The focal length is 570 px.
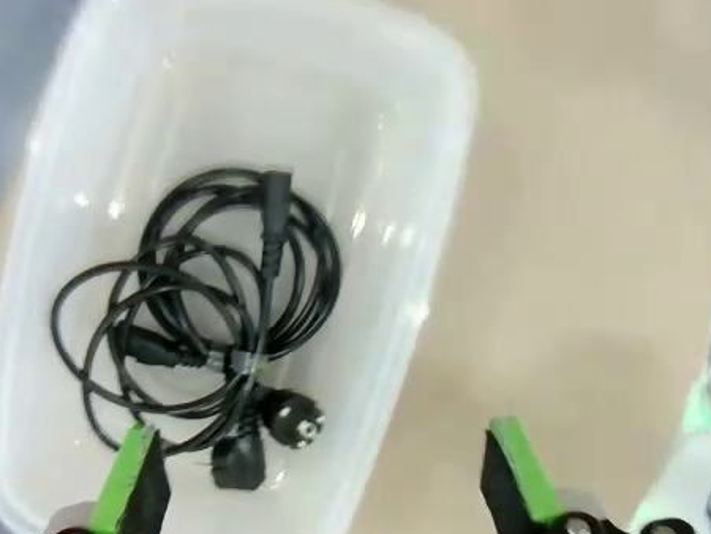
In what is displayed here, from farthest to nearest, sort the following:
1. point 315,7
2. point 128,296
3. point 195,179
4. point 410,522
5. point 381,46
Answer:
point 410,522 > point 195,179 > point 128,296 > point 381,46 > point 315,7

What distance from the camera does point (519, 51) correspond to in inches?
16.19

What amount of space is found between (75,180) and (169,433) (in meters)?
0.20

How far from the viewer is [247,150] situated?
378mm

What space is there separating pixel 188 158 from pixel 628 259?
35.6 cm

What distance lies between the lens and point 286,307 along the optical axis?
1.209ft

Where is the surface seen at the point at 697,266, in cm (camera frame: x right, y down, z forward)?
(31.4, -0.3, 46.2)

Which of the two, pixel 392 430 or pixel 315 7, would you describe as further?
pixel 392 430

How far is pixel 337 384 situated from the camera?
411mm

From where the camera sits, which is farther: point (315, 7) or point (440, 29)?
point (440, 29)

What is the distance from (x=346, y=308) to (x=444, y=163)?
0.485 feet

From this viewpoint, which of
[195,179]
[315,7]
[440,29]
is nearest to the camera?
[315,7]

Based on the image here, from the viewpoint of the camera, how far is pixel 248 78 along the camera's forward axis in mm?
370

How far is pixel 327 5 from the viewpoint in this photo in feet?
0.90

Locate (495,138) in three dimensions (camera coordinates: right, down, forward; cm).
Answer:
(10.5, -9.7, 41.5)

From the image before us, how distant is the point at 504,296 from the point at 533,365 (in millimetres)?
64

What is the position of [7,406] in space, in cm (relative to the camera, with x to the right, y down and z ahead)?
(-19.1, 7.6, 26.8)

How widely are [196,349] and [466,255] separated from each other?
205 mm

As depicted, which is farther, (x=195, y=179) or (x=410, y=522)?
(x=410, y=522)

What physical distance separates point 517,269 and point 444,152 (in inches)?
6.42

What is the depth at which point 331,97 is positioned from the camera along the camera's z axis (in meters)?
0.38

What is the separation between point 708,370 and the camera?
654 millimetres

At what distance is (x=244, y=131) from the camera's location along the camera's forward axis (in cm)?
37.6
